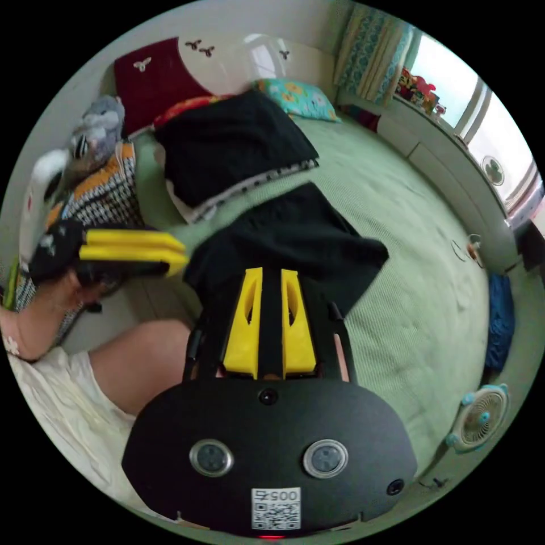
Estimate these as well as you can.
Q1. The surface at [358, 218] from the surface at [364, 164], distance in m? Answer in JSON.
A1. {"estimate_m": 0.385}

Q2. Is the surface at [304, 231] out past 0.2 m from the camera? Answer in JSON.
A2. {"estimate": true}

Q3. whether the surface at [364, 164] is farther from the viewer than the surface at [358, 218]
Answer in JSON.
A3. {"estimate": true}

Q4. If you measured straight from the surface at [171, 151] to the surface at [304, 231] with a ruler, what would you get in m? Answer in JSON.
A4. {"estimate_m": 0.368}

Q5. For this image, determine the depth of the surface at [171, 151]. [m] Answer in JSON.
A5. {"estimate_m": 0.255}

